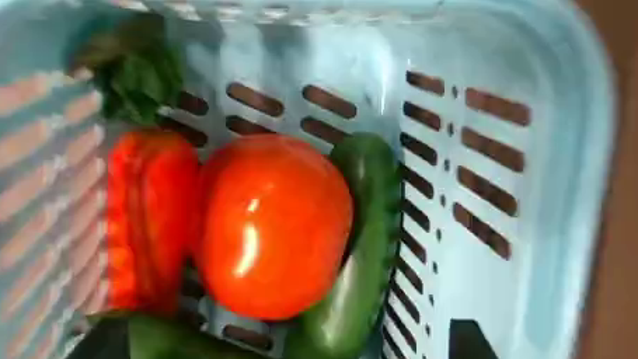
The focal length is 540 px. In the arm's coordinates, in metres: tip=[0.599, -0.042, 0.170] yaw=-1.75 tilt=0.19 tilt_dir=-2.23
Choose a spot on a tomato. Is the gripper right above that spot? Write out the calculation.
Tomato: at (275, 226)
Spot straight below the gripper: (270, 218)
Error right in the image ~ 0.002 m
Error up in the image ~ -0.004 m
Image right, in the arm's axes = (cos(yaw), sin(yaw)) = (cos(-1.75), sin(-1.75)) = (-0.178, -0.984)
Image up, in the arm's axes = (-sin(yaw), cos(yaw)) = (0.984, -0.178)
Move = error right * image right + error up * image up = 0.002 * (-0.178, -0.984) + (-0.004) * (0.984, -0.178) = (-0.004, -0.001) m
Goal = tip + move = (0.599, -0.042) + (-0.004, -0.001) = (0.595, -0.043) m
Distance to move = sqrt((-0.004)**2 + (-0.001)**2) = 0.004 m
Lined up (within 0.02 m)? 0.004 < 0.02, so yes
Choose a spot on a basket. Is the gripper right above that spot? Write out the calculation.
Basket: at (546, 218)
Spot straight below the gripper: (270, 218)
Error right in the image ~ 0.087 m
Error up in the image ~ 0.019 m
Image right, in the arm's axes = (cos(yaw), sin(yaw)) = (cos(-1.75), sin(-1.75)) = (-0.178, -0.984)
Image up, in the arm's axes = (-sin(yaw), cos(yaw)) = (0.984, -0.178)
Move = error right * image right + error up * image up = 0.087 * (-0.178, -0.984) + 0.019 * (0.984, -0.178) = (0.003, -0.089) m
Goal = tip + move = (0.599, -0.042) + (0.003, -0.089) = (0.602, -0.131) m
Distance to move = sqrt(0.003**2 + (-0.089)**2) = 0.089 m
Lined up (within 0.02 m)? 0.089 >= 0.02, so no
